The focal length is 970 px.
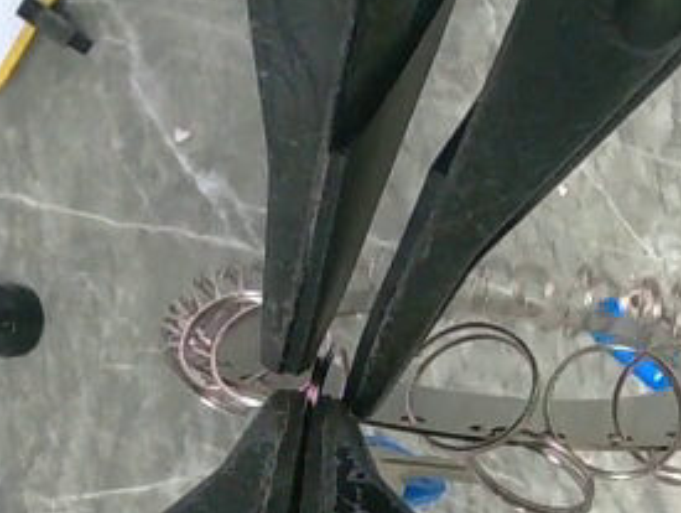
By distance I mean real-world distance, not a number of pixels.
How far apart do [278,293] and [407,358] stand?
0.78 inches

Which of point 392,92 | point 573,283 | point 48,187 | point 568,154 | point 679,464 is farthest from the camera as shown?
point 48,187

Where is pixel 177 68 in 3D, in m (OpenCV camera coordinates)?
(-0.086, -0.099, 0.518)

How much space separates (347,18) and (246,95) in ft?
1.316

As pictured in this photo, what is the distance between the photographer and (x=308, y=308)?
0.134 meters

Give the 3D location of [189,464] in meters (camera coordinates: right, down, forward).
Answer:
(-0.076, 0.105, 0.487)

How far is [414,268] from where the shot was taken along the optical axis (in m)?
0.120

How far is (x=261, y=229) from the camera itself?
485mm

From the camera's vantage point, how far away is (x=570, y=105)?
99 millimetres

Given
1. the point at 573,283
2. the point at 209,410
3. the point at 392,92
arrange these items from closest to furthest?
1. the point at 392,92
2. the point at 573,283
3. the point at 209,410

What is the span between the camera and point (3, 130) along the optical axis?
570 millimetres

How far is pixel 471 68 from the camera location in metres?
0.444

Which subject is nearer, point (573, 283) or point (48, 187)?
point (573, 283)

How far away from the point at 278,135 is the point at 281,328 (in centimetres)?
3.2

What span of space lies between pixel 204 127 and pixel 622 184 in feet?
0.710

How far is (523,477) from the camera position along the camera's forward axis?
1.351 ft

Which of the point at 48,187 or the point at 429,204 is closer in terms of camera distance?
the point at 429,204

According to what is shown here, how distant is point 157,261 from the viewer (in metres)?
0.510

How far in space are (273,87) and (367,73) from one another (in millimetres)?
11

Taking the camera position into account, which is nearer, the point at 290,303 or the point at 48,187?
the point at 290,303

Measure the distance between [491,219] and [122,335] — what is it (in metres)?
0.427

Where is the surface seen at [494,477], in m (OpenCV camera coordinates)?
(0.067, 0.096, 0.416)

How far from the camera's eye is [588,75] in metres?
0.096
